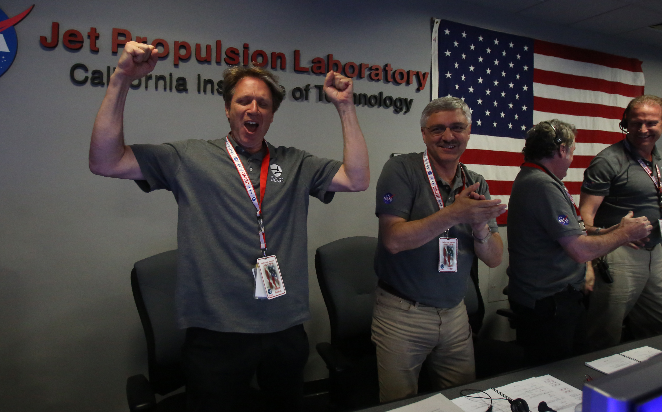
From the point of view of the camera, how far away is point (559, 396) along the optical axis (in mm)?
1118

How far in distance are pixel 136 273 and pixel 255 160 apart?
0.76m

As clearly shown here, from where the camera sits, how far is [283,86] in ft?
8.39

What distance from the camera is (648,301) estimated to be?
236 centimetres

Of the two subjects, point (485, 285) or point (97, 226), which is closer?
point (97, 226)

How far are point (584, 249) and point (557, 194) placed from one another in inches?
9.8

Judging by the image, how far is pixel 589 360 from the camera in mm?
1376

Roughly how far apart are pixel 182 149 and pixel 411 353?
1121mm

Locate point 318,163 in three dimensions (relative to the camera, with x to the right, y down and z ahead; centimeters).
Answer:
(-5, -16, 145)

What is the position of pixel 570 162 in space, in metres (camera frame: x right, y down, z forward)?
(1.21, -0.22, 1.99)

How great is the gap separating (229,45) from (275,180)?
1.45 metres

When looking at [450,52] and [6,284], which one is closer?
[6,284]

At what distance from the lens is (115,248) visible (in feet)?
7.25

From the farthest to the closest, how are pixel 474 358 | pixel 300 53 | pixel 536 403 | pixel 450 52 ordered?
pixel 450 52 > pixel 300 53 > pixel 474 358 > pixel 536 403

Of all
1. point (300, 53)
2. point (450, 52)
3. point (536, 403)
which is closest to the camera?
point (536, 403)

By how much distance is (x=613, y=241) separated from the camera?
1.67 metres

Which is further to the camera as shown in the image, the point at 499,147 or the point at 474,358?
the point at 499,147

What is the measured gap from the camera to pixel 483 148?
3.23 m

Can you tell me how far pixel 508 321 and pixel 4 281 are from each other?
11.3 feet

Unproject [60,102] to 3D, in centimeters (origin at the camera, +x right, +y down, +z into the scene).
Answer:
(-147, -56, 207)

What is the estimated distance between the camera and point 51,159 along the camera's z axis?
6.78ft

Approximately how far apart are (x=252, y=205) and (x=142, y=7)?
1671 millimetres

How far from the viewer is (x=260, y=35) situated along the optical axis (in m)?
2.48
